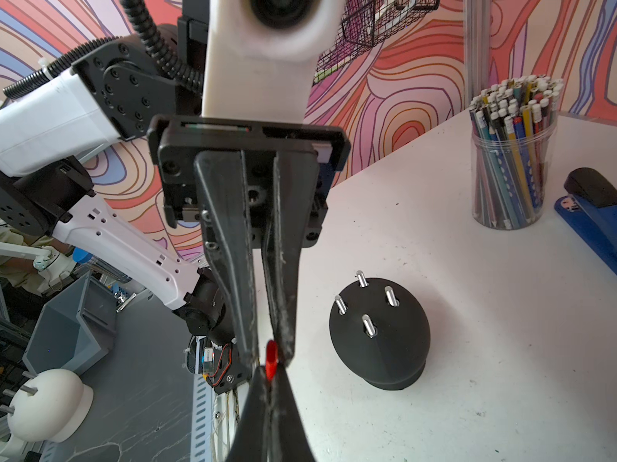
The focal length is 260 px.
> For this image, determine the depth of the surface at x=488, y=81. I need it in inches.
It's roughly 29 inches from the lens.
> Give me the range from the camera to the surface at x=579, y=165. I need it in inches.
Maybe 20 inches.
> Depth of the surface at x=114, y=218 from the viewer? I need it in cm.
Roughly 33 centimeters.
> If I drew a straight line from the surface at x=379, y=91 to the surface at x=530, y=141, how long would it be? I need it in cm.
Roughly 40 centimeters.
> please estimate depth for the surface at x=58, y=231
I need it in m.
The surface at x=58, y=231 sits about 0.28 meters away.
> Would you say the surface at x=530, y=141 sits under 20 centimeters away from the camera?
No
